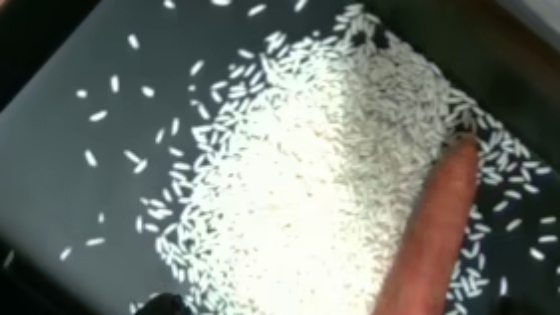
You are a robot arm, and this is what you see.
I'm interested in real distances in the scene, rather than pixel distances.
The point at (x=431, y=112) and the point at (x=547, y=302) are 9.0 centimeters apart.
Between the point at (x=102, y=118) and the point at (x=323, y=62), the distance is 8.9 centimeters.
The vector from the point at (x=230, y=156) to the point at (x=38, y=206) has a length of 7.5 centimeters.
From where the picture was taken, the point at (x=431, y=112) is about 25.6 centimeters away.
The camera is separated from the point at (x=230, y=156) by 25.7 centimeters.
